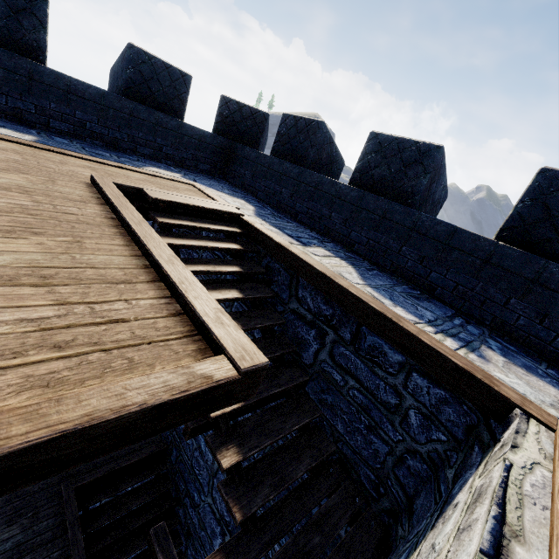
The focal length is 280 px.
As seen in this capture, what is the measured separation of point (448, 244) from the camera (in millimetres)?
3875

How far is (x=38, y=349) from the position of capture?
42.8 inches

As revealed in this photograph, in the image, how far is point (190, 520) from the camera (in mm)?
6289

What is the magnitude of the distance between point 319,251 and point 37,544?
6.77 m

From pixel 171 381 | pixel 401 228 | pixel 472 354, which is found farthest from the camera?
pixel 401 228

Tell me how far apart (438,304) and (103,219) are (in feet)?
13.4

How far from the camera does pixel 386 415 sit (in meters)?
3.03

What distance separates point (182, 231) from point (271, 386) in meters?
4.28

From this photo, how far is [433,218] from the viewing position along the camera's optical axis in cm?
400

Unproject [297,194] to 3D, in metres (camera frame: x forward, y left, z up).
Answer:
(5.83, -0.37, 1.78)

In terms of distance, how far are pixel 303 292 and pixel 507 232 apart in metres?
2.76

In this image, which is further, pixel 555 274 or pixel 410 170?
pixel 410 170

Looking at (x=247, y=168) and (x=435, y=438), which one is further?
(x=247, y=168)

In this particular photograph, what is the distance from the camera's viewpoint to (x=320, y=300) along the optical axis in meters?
3.64

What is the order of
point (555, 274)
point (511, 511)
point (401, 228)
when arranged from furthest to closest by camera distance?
1. point (401, 228)
2. point (555, 274)
3. point (511, 511)

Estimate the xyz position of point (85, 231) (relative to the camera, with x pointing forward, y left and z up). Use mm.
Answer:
(2105, 1464, 359)

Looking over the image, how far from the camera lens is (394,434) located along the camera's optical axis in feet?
9.74

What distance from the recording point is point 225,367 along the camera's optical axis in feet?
4.18

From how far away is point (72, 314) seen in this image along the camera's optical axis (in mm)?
1312

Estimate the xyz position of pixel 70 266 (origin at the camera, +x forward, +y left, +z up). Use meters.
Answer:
(1.65, 1.23, 0.07)

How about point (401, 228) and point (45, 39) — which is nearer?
point (401, 228)

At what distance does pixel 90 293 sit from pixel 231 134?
7.39 m

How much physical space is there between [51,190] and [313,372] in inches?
138
